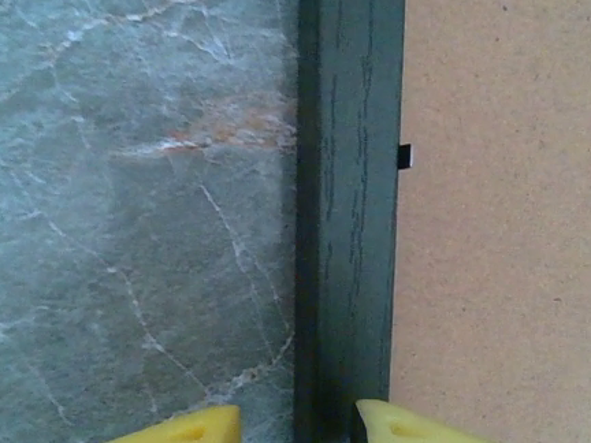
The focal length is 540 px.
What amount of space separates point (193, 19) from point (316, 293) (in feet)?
0.175

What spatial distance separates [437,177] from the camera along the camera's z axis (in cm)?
10.6

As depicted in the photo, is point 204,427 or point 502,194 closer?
point 204,427

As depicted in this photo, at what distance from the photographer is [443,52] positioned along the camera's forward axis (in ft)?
0.337

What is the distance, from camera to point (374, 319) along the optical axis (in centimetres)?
9.9

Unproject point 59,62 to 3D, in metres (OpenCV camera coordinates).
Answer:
(-0.041, -0.027, 0.092)

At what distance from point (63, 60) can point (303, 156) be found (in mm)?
45

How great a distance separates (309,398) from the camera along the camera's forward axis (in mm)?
99

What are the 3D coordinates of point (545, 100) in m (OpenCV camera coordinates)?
(0.050, -0.024, 0.109)

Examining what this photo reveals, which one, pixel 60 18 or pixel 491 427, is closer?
pixel 60 18

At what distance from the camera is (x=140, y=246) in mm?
98

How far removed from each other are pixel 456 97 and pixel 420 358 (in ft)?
0.174

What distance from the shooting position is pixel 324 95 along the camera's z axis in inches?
3.64

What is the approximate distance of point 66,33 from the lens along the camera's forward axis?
9.2cm

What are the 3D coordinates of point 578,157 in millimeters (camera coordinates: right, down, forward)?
(59, -13, 112)

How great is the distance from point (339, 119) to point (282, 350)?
47 millimetres

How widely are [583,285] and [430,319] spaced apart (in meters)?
0.036

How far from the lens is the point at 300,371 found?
0.104m

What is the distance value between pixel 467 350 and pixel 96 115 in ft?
0.285

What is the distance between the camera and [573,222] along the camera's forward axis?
0.114 meters
